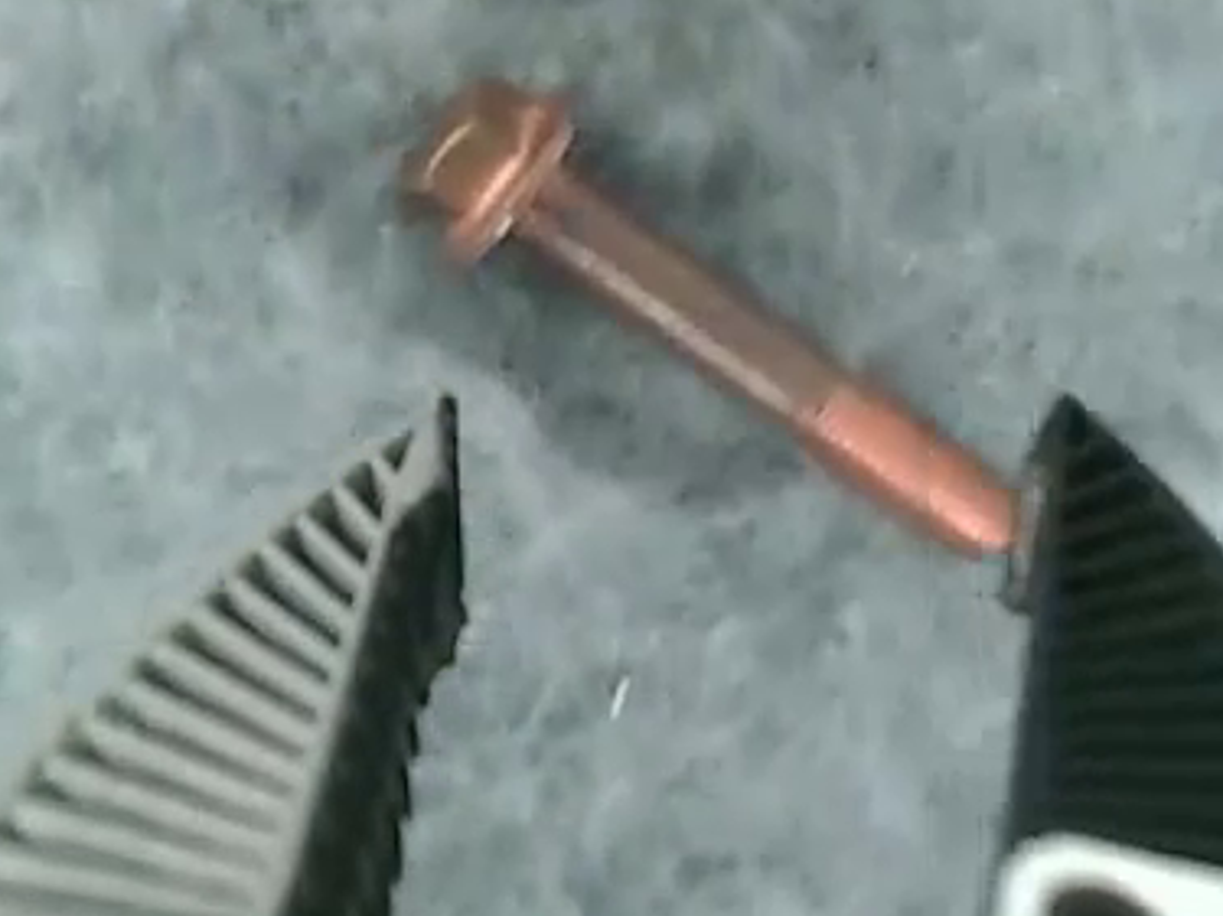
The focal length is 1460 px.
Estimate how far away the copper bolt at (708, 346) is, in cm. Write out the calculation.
True size ≈ 6.2 cm
Edges: (440, 118), (934, 539)
Size in pixels = √((934 - 440)² + (539 - 118)²) = 649 px
Depth = focal length × true size / size in pixels = 1460 × 6.2 / 649 = 13.9 cm
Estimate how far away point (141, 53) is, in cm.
13.1
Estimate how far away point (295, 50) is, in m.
0.132
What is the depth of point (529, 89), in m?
0.132
